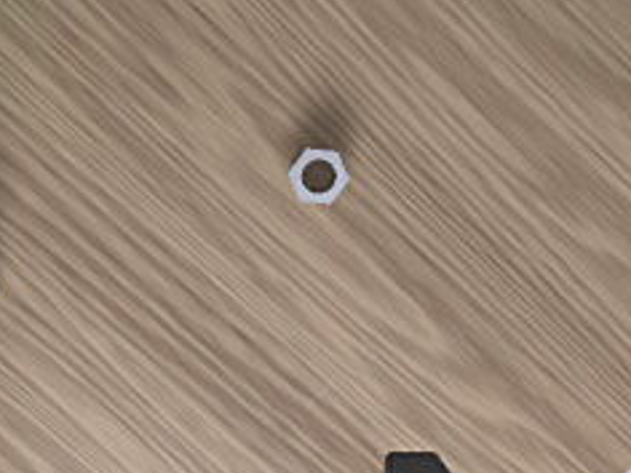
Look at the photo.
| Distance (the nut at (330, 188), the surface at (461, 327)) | 6 centimetres. |
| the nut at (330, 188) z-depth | 36 centimetres. |
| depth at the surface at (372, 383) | 38 centimetres. |
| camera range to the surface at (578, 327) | 38 centimetres. |
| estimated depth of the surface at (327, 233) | 37 centimetres. |
